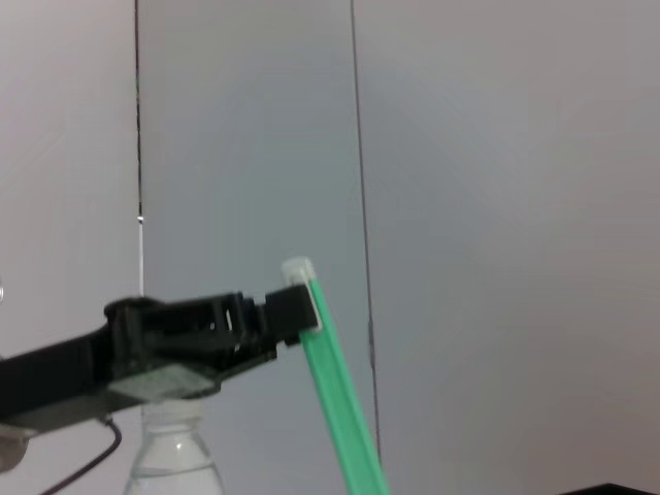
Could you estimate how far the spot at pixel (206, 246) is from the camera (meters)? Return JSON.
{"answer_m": 0.818}
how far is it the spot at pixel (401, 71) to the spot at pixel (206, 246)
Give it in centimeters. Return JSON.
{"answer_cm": 34.9}
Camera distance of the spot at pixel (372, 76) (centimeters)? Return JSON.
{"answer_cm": 65.5}
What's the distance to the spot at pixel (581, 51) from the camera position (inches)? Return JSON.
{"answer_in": 20.2}
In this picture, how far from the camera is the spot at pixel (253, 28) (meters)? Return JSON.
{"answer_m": 0.782}
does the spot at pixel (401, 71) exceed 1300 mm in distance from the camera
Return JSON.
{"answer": false}
